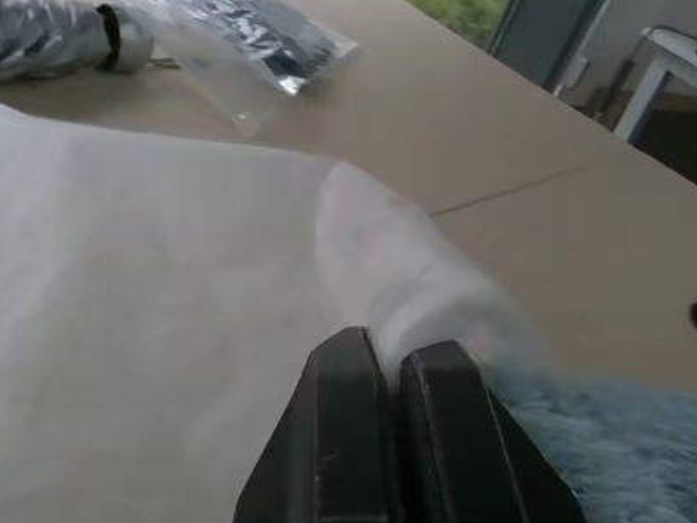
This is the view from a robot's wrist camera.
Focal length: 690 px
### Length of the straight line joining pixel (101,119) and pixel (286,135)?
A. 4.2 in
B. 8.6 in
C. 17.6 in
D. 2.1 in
A

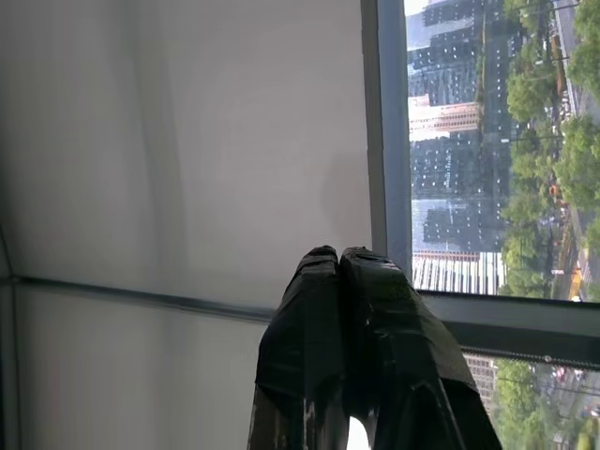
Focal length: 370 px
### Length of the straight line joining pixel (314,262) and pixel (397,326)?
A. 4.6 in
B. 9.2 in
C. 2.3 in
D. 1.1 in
D

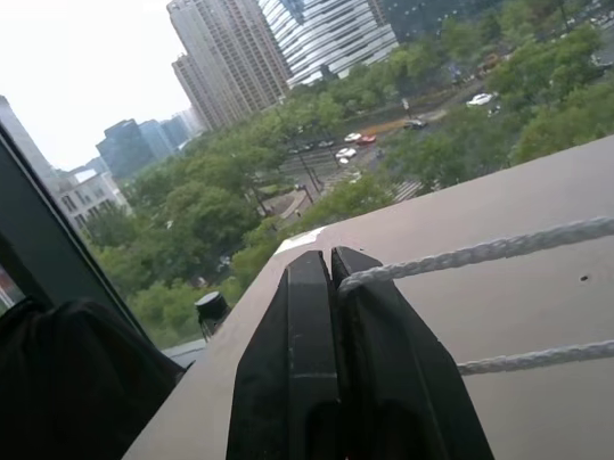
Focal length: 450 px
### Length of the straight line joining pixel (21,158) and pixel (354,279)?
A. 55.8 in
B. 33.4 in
A

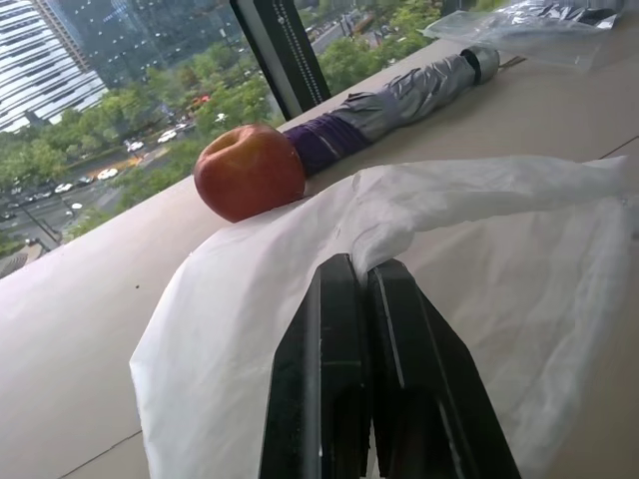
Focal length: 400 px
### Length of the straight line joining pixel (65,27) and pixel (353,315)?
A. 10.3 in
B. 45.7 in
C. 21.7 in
B

